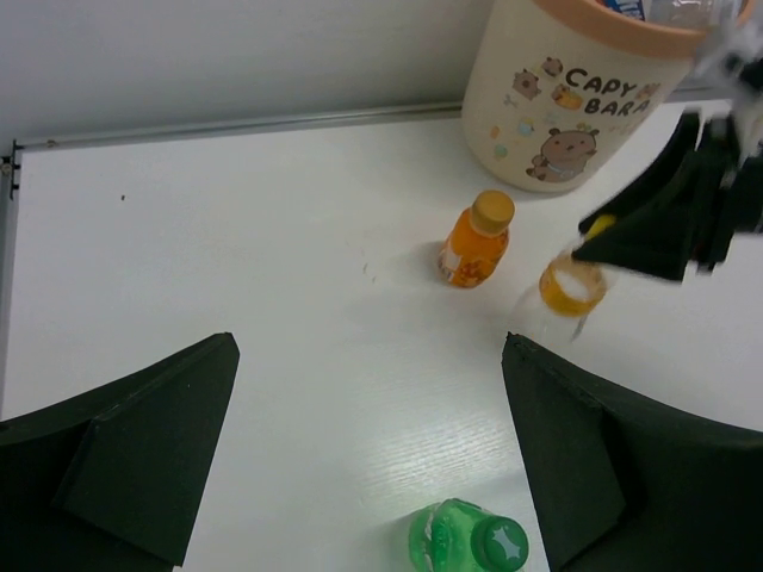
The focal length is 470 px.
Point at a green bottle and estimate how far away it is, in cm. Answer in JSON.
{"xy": [454, 535], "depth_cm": 30.5}
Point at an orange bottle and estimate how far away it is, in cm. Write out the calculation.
Location: (472, 250)
Opposite edges: (455, 226), (503, 253)
Span in pixels = √((503 - 455)² + (253 - 226)²) = 55 px
True span ≈ 5.6 cm
Distance = focal length × true span / span in pixels = 470 × 5.6 / 55 = 47.9 cm
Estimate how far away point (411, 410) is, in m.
0.458
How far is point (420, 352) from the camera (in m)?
0.488
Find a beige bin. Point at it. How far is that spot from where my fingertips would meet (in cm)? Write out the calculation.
Where the fingertips would meet: pixel (364, 344), depth ≈ 14.9 cm
Beige bin: pixel (570, 74), depth ≈ 46.1 cm
Ahead = object depth - fingertip depth = 46.1 - 14.9 = 31.2 cm
Right of the fingertips ≈ 19.0 cm
Down from the fingertips ≈ -23.0 cm
Distance = √(ahead² + right² + down²) = √(31.2² + 19.0² + (-23.0)²) = 43.2 cm
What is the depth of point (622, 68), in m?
0.434
